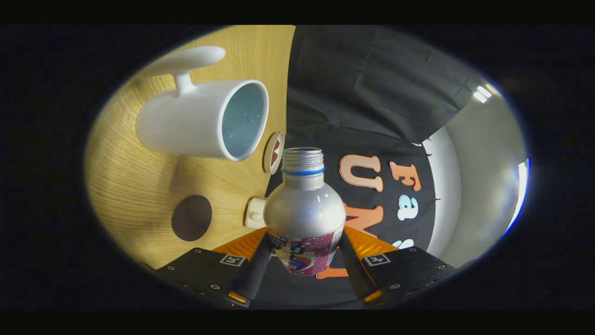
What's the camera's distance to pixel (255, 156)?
393 mm
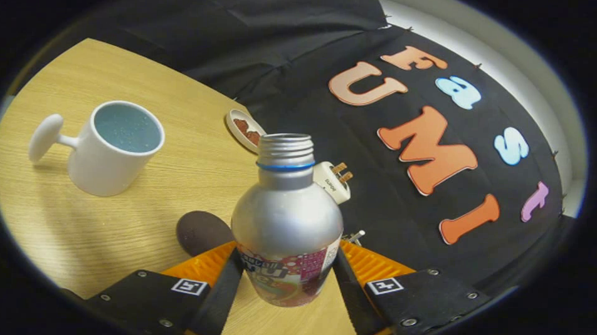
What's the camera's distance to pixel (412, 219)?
601 mm
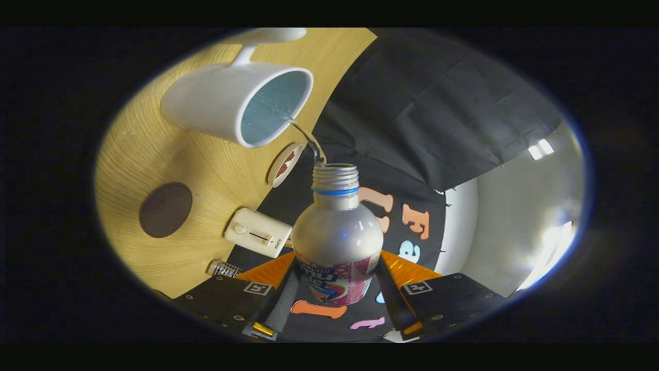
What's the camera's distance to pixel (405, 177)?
955 mm
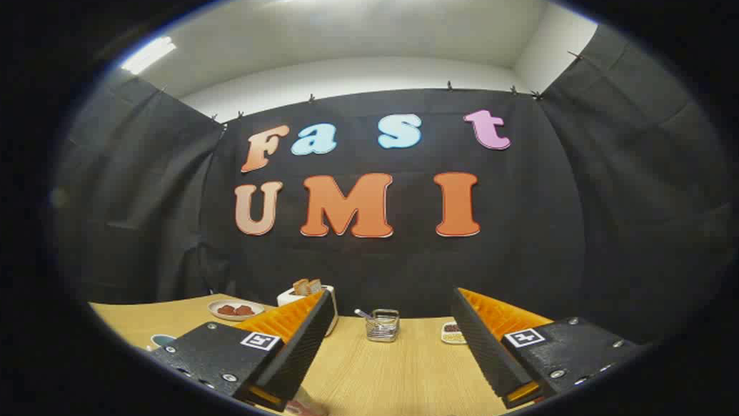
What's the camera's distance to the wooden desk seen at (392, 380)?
350 mm
